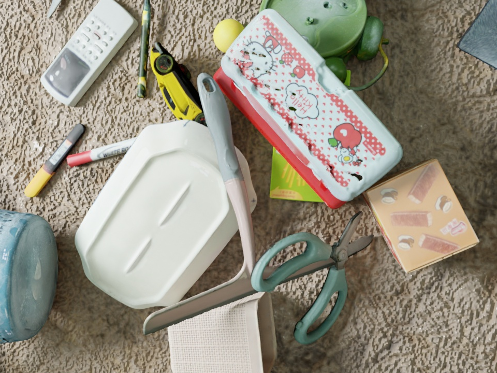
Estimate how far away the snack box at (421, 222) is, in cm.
51.5
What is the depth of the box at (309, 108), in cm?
50.1
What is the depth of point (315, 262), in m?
0.534
